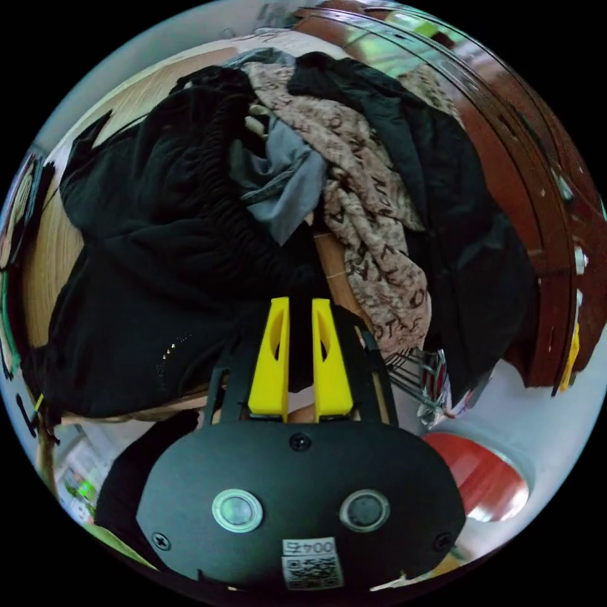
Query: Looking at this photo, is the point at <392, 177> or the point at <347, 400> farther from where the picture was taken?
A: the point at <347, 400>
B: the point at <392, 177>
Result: B
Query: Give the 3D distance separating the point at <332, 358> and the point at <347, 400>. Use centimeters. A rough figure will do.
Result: 2 centimetres
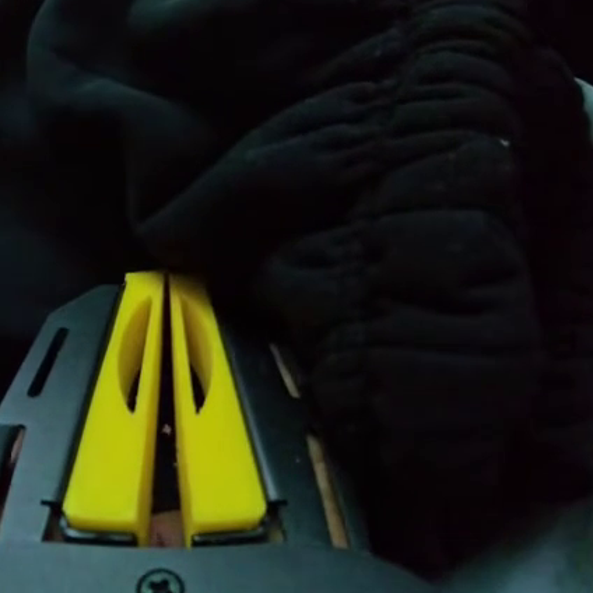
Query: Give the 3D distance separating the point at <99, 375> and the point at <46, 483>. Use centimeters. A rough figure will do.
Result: 3 centimetres
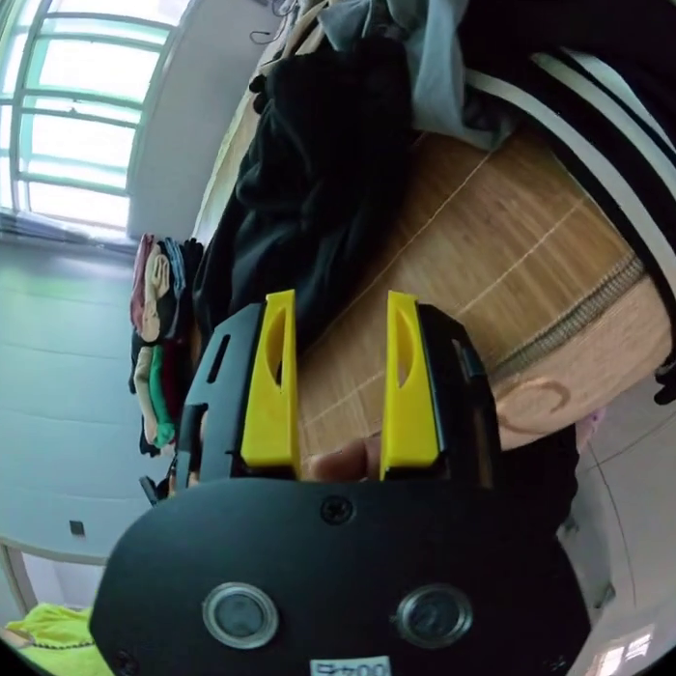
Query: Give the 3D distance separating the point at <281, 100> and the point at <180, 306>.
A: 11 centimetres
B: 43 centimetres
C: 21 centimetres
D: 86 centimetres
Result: D
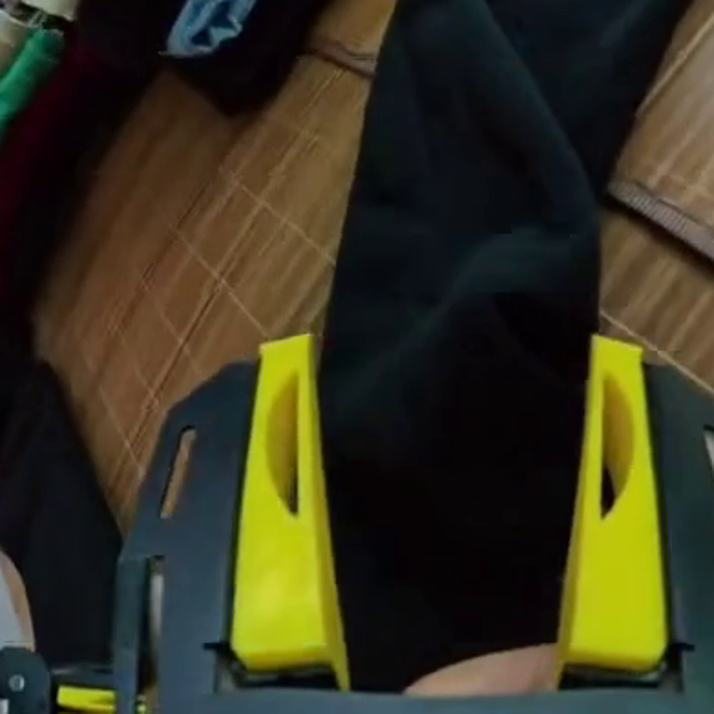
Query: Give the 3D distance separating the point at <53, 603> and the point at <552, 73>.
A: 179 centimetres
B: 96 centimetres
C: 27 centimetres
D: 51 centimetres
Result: D
